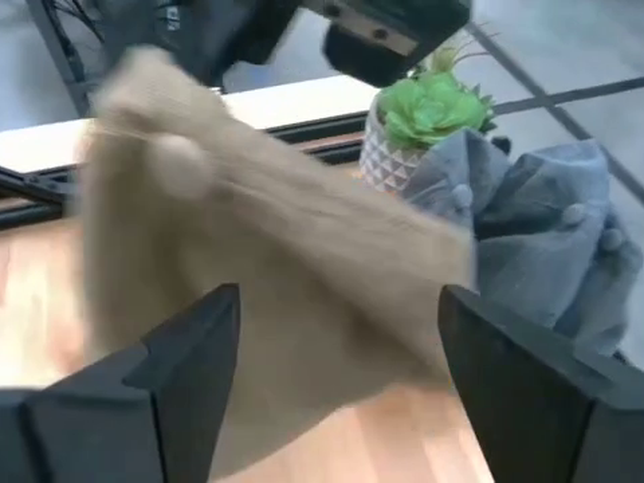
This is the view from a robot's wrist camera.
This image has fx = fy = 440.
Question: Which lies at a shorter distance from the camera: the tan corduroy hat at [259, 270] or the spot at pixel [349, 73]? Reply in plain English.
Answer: The nearer one is the tan corduroy hat at [259, 270].

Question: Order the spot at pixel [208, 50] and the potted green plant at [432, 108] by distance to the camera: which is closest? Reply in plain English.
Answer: The spot at pixel [208, 50] sits closer.

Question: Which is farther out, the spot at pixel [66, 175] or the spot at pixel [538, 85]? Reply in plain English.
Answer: The spot at pixel [538, 85] is the more distant one.

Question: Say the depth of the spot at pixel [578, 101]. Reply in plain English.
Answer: The camera is 2141 millimetres from the spot at pixel [578, 101].

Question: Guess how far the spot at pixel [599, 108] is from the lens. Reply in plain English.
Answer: The spot at pixel [599, 108] sits about 2115 millimetres away.

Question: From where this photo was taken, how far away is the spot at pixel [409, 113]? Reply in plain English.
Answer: About 431 millimetres.

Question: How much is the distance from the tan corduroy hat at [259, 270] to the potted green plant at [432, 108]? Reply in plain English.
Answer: Looks like 353 millimetres.

